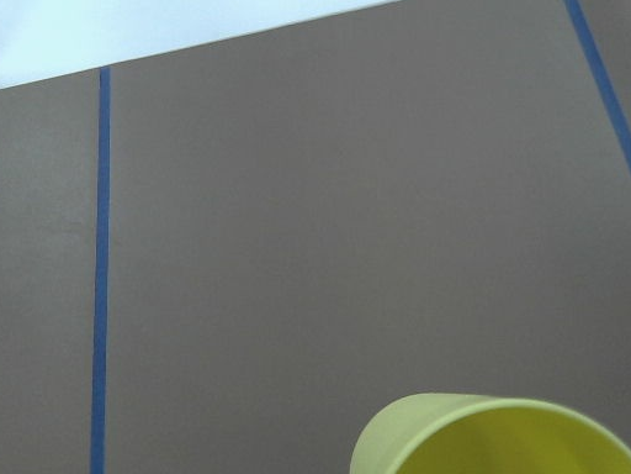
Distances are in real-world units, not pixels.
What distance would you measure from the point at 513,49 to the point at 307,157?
0.609ft

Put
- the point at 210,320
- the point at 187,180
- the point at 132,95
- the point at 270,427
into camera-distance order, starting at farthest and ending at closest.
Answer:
the point at 132,95, the point at 187,180, the point at 210,320, the point at 270,427

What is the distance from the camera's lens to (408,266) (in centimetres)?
40.6

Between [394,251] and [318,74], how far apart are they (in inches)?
6.56

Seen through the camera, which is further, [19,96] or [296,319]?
[19,96]

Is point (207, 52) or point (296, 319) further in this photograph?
point (207, 52)

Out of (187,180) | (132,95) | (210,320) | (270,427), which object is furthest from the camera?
(132,95)

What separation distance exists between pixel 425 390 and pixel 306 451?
87 mm

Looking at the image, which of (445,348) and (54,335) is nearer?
(445,348)

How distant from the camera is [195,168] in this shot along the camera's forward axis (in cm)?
46.0

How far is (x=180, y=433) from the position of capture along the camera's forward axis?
0.39 metres

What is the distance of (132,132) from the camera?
18.95 inches

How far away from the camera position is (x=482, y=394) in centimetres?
37.1

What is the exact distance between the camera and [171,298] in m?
0.42

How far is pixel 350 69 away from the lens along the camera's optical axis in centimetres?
47.0

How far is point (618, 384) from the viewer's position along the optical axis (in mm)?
360

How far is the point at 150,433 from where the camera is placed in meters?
0.39

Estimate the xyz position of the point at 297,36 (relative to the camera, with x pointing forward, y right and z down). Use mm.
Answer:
(490, -15, -173)

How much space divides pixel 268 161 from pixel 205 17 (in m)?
0.29

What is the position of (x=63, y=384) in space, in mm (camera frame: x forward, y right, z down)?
(415, -181, 106)

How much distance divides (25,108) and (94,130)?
76mm

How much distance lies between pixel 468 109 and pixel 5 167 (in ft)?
1.27

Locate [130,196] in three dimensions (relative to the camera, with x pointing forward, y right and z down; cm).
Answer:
(46.0, -14.9, -3.2)
